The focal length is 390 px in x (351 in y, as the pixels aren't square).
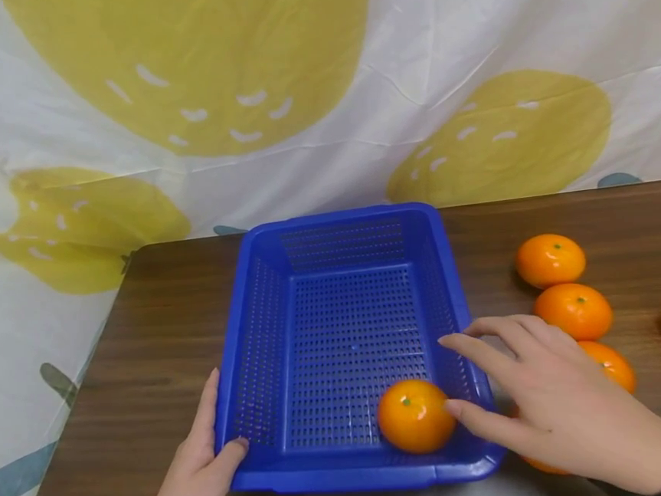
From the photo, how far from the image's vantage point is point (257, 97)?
43.1 cm

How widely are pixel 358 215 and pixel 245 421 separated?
0.31 m

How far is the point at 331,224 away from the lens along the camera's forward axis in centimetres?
55.4

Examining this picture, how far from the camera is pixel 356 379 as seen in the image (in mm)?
494

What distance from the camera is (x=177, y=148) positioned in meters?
0.48

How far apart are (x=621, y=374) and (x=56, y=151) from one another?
2.201 feet

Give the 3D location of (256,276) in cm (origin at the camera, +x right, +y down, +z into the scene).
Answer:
(-9.8, 4.2, 52.3)

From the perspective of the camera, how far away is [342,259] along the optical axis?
58.6cm

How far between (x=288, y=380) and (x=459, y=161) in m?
0.40

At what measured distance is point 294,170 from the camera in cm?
55.4

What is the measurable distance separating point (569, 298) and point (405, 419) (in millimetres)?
234

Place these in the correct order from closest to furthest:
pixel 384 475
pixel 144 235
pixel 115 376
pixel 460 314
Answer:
pixel 384 475 < pixel 460 314 < pixel 115 376 < pixel 144 235

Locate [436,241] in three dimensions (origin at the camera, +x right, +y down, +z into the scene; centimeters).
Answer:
(12.9, -0.9, 47.9)

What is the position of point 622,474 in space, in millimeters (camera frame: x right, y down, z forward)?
(181, 155, 242)

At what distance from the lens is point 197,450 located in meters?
0.35

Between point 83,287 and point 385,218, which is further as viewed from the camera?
point 83,287

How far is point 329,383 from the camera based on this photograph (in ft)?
1.63

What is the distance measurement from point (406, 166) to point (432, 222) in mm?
105

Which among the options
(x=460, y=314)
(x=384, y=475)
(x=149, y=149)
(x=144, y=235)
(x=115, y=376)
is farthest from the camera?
(x=144, y=235)

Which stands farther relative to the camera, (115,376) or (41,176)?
(115,376)

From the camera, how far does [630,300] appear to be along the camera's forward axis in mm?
493

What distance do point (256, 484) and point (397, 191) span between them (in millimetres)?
454
